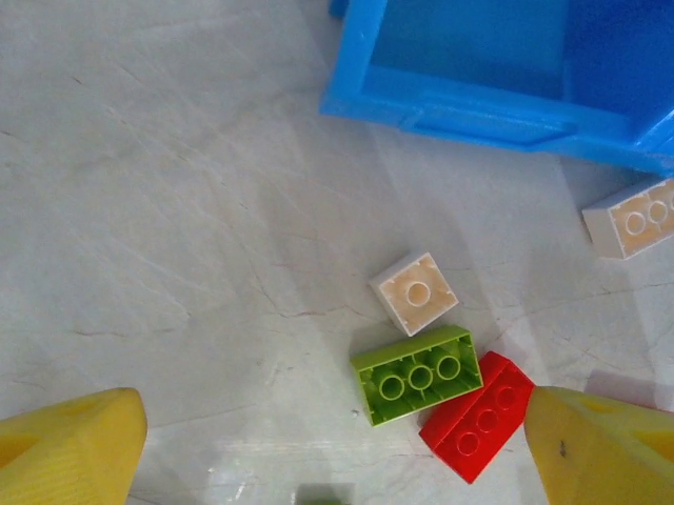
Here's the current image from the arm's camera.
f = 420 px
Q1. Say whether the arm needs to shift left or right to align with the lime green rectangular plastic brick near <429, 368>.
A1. right

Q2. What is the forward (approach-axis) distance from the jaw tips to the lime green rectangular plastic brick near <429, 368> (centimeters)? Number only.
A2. 9.7

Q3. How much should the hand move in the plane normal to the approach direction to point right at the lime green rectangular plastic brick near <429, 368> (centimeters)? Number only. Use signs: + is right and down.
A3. 5.0, 7.4

